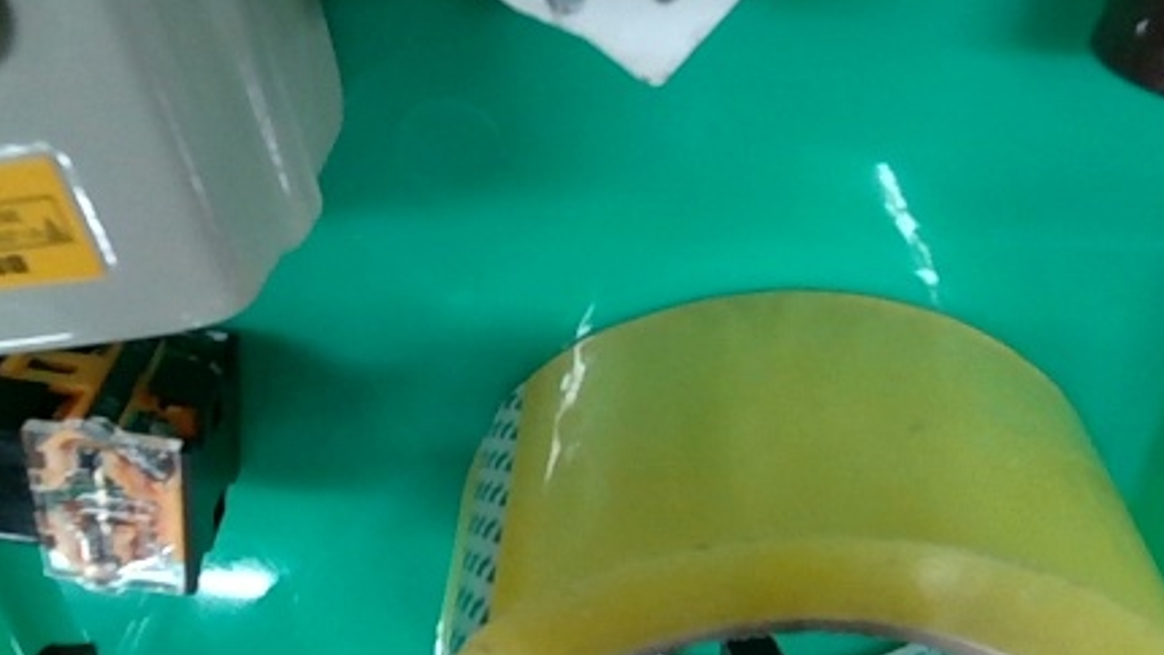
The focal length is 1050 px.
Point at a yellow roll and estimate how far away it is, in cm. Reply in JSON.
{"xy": [778, 461], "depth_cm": 13.4}
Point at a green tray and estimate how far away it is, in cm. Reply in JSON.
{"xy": [523, 198], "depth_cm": 15.3}
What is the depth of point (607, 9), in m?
0.10
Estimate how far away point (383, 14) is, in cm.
14.0
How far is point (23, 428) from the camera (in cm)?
15.3
